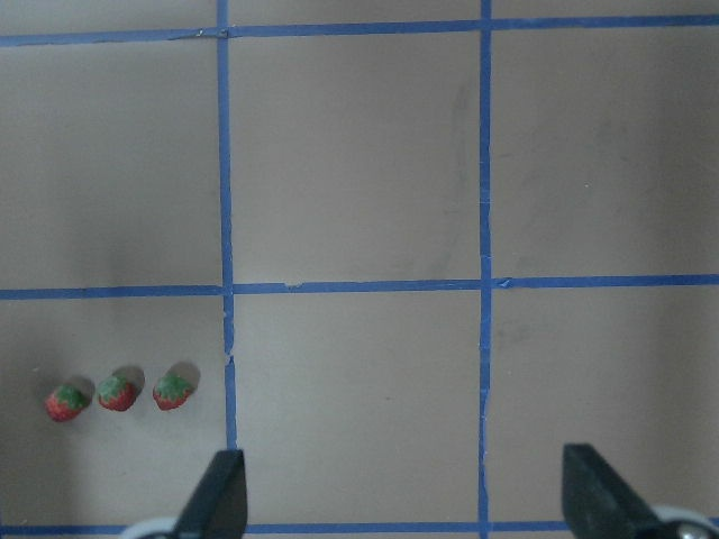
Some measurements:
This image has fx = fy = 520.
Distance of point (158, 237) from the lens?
I'd estimate 0.493 metres.
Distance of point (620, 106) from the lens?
I'd estimate 0.481 metres.
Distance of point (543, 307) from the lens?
I'd estimate 0.494 metres.
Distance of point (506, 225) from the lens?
I'd estimate 0.490 metres.
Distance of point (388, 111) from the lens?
I'd estimate 0.483 metres.
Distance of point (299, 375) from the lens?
I'd estimate 0.501 metres.
